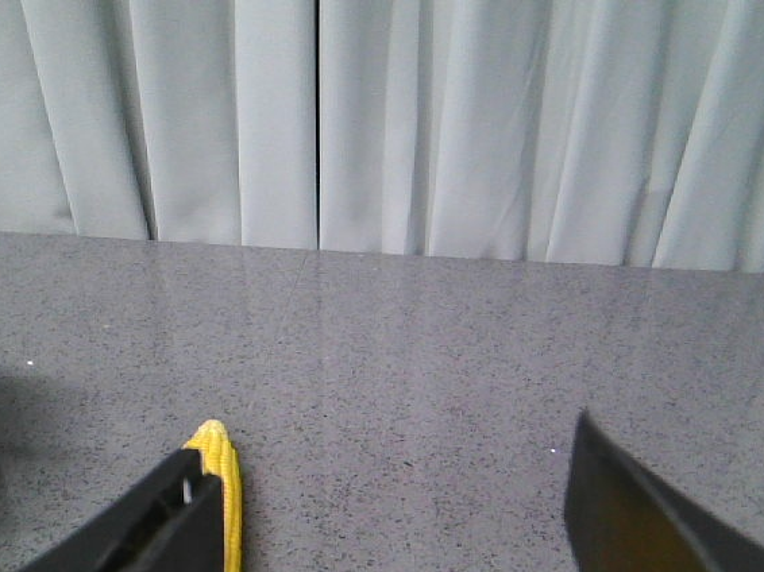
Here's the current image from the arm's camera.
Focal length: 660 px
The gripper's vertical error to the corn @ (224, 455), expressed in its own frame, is 0.158 metres down.
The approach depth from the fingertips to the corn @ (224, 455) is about 0.254 metres.
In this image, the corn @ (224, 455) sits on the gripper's left.
